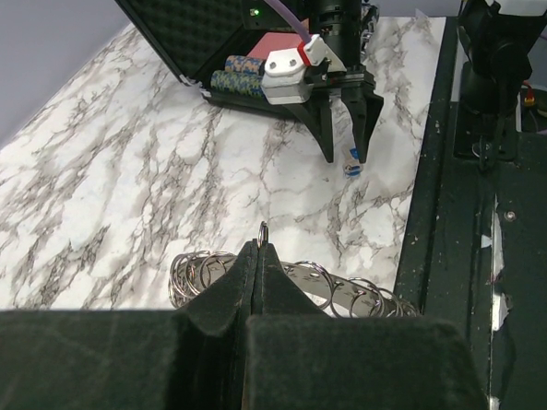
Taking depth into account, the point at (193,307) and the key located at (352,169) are 41.3 cm apart.
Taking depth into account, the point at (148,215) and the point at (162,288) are 11.8 cm apart.
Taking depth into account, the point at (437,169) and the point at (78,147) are 56.3 cm apart.
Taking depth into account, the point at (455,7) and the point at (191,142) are 56.6 cm apart.
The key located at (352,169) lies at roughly 47.1 cm from the camera.
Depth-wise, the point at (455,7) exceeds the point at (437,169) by 22.8 cm.
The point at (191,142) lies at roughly 56.7 cm from the camera.
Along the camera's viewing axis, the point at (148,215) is 49.3 cm out.
